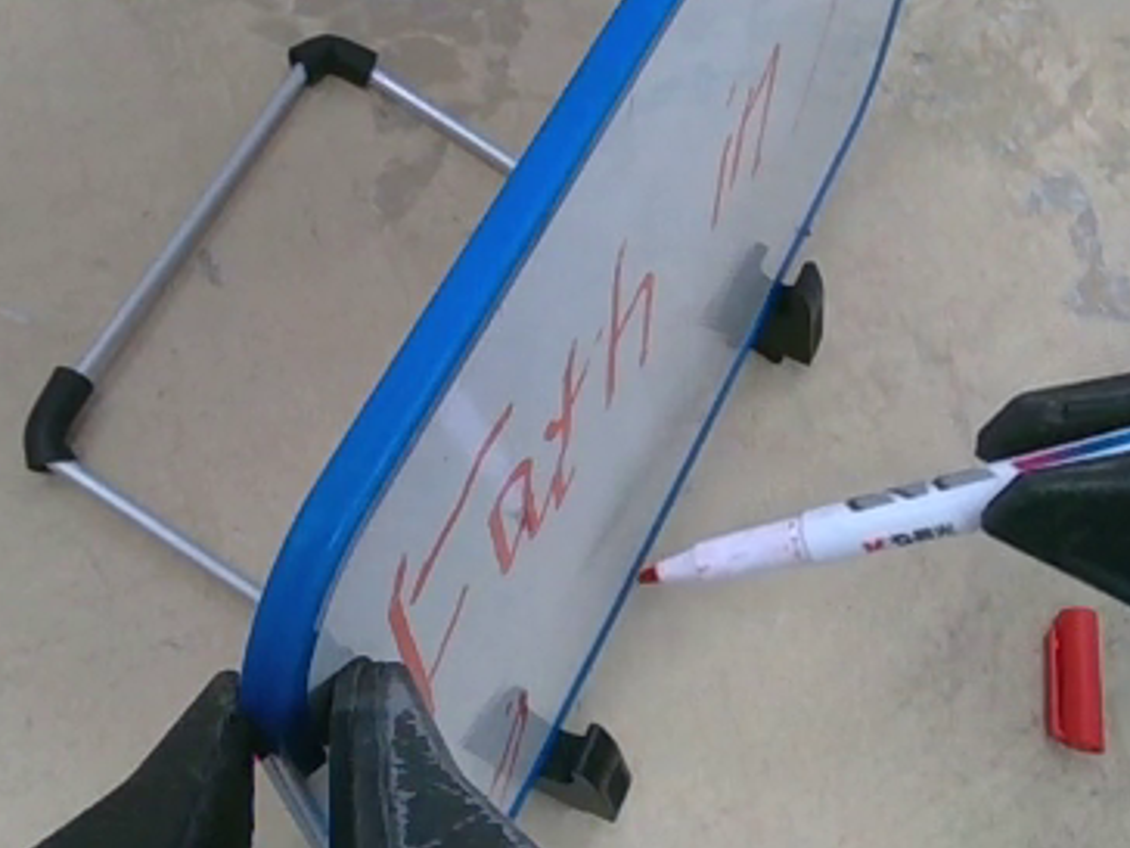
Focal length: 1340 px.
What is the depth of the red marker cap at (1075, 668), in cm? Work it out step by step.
Physical span ~ 4.1 cm
Endpoints: (1075, 607), (1075, 747)
Span in pixels = 747 - 607 = 140 px
Distance = focal length * physical span / span in pixels = 1340 * 4.1 / 140 = 39.2 cm
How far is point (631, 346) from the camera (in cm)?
21.0
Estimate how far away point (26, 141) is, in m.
0.350
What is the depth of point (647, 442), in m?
0.261
